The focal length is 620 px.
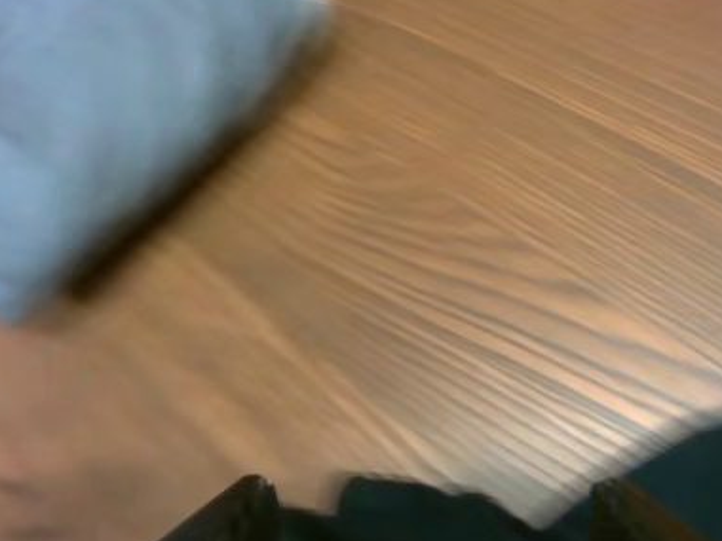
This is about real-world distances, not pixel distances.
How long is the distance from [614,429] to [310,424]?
0.158m

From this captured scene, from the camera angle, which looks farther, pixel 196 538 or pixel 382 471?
pixel 382 471

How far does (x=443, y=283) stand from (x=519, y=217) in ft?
0.193

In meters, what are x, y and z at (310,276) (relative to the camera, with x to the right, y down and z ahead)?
(-0.029, 0.004, 0.374)

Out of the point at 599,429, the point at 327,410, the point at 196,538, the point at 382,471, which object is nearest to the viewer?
the point at 196,538

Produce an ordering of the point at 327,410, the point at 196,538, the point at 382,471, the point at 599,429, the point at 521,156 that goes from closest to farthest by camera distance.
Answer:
1. the point at 196,538
2. the point at 599,429
3. the point at 382,471
4. the point at 327,410
5. the point at 521,156

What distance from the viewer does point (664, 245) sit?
0.316 metres

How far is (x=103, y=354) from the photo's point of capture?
0.395 metres

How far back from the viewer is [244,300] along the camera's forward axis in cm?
38.1

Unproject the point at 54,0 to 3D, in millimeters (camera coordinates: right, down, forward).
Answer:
(-173, -154, 375)

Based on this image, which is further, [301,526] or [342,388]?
[342,388]

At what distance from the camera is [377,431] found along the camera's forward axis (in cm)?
32.2

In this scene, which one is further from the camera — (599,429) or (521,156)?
(521,156)

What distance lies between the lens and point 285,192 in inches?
15.98

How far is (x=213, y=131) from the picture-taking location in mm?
387

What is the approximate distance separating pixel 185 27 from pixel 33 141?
10.4cm

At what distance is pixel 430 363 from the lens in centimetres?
32.9

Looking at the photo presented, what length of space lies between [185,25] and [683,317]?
1.049ft

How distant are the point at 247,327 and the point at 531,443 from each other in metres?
0.176

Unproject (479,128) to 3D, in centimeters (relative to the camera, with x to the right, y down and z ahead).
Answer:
(7.5, -8.9, 38.2)

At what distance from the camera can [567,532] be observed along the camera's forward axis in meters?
0.275

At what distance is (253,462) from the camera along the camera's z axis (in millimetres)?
336

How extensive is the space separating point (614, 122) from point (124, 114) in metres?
0.282
